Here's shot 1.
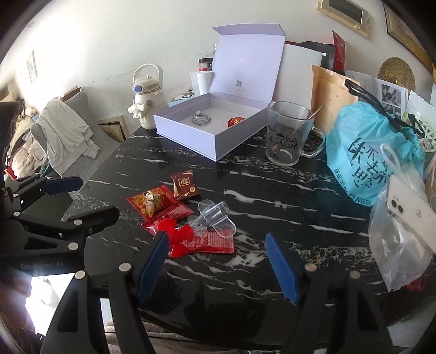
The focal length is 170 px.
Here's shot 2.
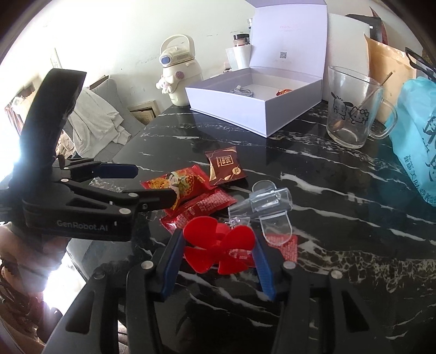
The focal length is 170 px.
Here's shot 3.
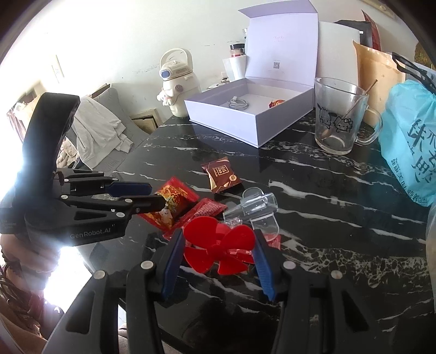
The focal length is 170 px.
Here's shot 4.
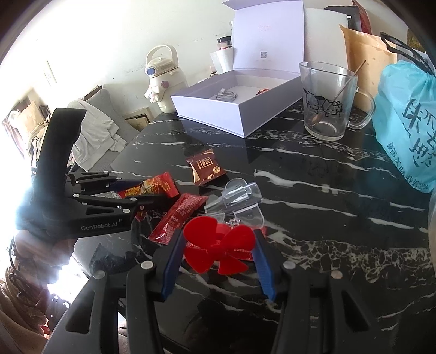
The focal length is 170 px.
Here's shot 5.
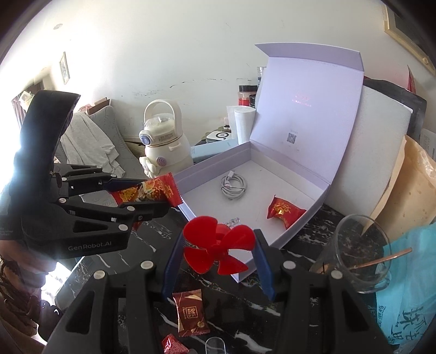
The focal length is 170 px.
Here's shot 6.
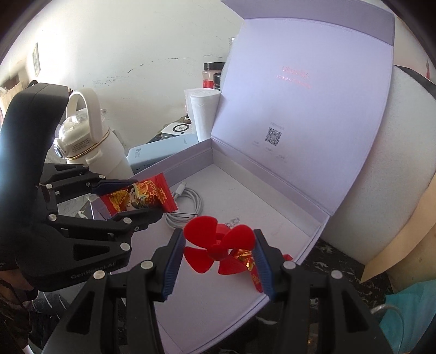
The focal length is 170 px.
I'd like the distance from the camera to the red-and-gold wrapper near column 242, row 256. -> 0.158 meters.
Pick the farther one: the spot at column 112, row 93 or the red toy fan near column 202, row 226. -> The spot at column 112, row 93.
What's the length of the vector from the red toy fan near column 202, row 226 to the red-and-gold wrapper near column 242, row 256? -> 0.079 meters.
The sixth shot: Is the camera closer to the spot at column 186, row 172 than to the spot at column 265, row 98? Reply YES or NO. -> NO.
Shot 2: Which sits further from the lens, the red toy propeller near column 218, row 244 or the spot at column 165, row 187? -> The spot at column 165, row 187.
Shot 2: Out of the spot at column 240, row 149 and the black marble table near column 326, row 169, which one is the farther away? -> The spot at column 240, row 149.
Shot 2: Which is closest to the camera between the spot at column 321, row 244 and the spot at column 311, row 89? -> The spot at column 321, row 244.
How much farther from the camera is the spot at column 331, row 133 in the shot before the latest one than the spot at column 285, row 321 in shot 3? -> 0.188 meters.
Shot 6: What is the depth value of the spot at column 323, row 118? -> 0.140 meters.
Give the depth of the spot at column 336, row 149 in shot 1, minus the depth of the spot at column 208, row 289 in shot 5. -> 0.058 meters.
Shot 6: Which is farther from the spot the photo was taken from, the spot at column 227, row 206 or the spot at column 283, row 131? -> The spot at column 227, row 206.
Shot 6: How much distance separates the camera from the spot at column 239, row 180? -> 0.271 meters.
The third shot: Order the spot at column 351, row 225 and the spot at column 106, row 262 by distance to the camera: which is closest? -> The spot at column 351, row 225.
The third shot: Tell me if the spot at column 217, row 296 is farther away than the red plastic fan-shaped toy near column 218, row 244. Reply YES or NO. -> YES.
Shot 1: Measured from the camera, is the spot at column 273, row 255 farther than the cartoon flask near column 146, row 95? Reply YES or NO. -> NO.
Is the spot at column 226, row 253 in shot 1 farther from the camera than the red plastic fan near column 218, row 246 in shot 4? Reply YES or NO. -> YES.
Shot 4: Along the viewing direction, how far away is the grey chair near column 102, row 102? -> 0.743 meters.
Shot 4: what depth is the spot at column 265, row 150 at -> 0.225 meters.
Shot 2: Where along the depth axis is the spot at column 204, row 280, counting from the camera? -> 0.126 meters.
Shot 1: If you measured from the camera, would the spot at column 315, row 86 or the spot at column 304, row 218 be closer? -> The spot at column 304, row 218.
